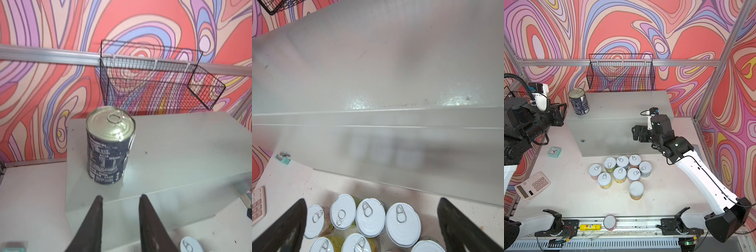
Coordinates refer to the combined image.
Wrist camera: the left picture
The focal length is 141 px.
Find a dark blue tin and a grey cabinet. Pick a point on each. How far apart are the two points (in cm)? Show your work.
Dark blue tin: at (107, 153), depth ~ 19.7 cm
Grey cabinet: at (190, 153), depth ~ 33.5 cm
Difference in the image plane ~ 18.6 cm
Depth difference = 33.5 - 19.7 = 13.8 cm
Distance = sqrt(difference in the image plane**2 + depth difference**2) = sqrt(18.6**2 + 13.8**2) = 23.2 cm
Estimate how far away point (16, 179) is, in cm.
58.6
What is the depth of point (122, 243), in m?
0.452
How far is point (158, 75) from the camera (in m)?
0.576
